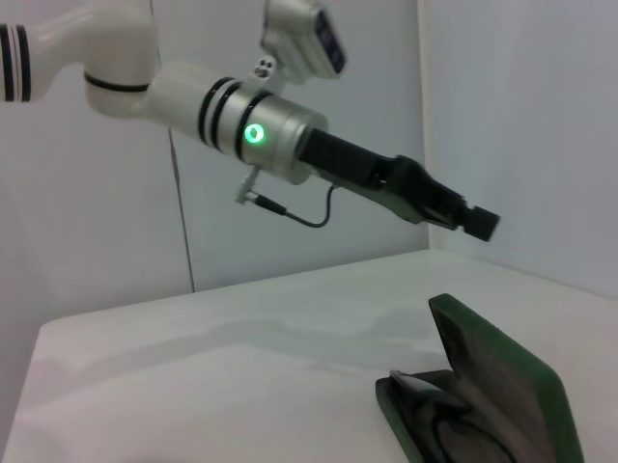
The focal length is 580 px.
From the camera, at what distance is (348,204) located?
87.5cm

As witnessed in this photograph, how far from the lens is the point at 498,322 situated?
607 millimetres

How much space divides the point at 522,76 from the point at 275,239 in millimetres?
386

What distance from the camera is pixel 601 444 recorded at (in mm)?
381

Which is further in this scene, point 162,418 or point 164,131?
point 164,131

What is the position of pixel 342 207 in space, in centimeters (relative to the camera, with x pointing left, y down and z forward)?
(-4.0, -3.8, 87.2)

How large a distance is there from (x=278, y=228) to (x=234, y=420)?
0.408m

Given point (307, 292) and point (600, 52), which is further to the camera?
point (307, 292)

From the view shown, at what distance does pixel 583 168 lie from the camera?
2.093 feet

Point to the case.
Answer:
[507, 370]

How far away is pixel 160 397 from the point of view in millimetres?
500

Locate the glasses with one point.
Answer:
(435,414)

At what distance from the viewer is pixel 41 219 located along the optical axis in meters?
0.701

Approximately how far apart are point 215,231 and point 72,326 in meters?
0.213

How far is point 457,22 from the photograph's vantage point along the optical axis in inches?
30.72

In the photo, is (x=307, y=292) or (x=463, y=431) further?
(x=307, y=292)

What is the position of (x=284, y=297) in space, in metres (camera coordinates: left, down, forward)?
(0.040, 0.083, 0.751)

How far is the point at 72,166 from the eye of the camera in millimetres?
702

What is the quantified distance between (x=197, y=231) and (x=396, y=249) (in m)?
0.324
